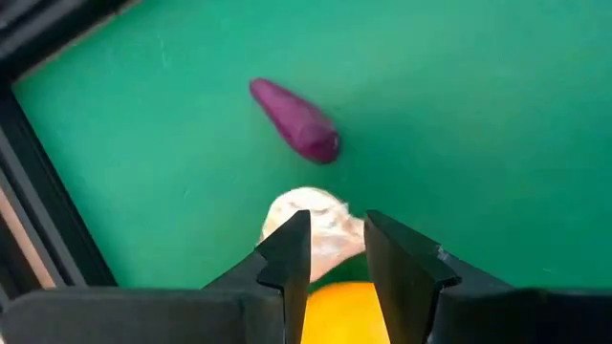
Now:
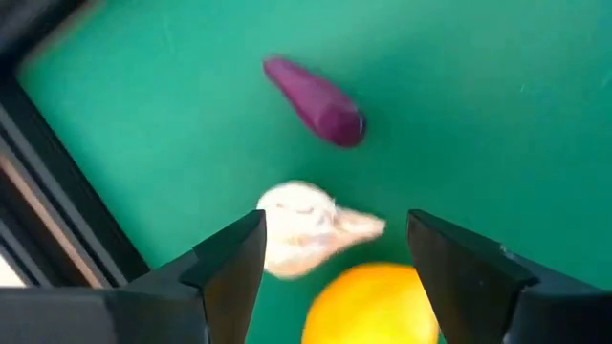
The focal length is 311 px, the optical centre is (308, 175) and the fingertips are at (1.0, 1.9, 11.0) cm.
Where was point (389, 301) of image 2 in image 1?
[359, 315]
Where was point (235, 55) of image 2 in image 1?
[225, 78]
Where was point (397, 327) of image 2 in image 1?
[365, 339]
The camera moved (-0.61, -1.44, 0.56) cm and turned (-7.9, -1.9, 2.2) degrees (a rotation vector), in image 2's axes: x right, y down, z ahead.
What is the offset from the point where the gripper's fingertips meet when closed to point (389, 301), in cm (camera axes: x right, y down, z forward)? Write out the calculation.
In image 1: (359, 315)
Lens distortion: small
With the camera's turn undone = (359, 315) rotated by (7.9, 1.9, -2.2) degrees = (371, 265)
Parallax in y = 265 - 301 = -36 px
Pixels from centre = 265 - 175 = 90 px
Depth = (focal length × move down - pixels from centre × move ahead) / parallax = (311 × (-1.44) - 90 × 0.56) / (-36) = (-447.84 - 50.4) / (-36) = -498.24 / (-36) = 13.8 cm
Right of the camera = (x - centre x) × depth / focal length = (389 - 308) × 13.8 / 311 = 3.6 cm
Down from the camera = (y - centre y) × depth / focal length = (301 - 175) × 13.8 / 311 = 5.6 cm
From the fingertips = (right, down, depth) - fingertips = (3.6, 5.6, 13.8) - (1.0, 1.9, 11.0) = (2.6, 3.7, 2.8) cm
Between the fingers? no
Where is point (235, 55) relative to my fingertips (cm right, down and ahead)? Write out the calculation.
In image 1: (225, 78)
Lens distortion: small
With the camera's turn undone = (225, 78) rotated by (7.9, 1.9, -2.2) degrees = (227, 33)
Parallax in y = 33 - 55 = -22 px
Pixels from centre = 33 - 175 = -142 px
Depth = (focal length × move down - pixels from centre × move ahead) / parallax = (311 × (-1.44) - (-142) × 0.56) / (-22) = (-447.84 - (-79.52)) / (-22) = -368.32 / (-22) = 16.7 cm
Right of the camera = (x - centre x) × depth / focal length = (235 - 308) × 16.7 / 311 = -3.9 cm
Down from the camera = (y - centre y) × depth / focal length = (55 - 175) × 16.7 / 311 = -6.4 cm
From the fingertips = (right, down, depth) - fingertips = (-3.9, -6.4, 16.7) - (1.0, 1.9, 11.0) = (-4.9, -8.3, 5.7) cm
Between the fingers? no
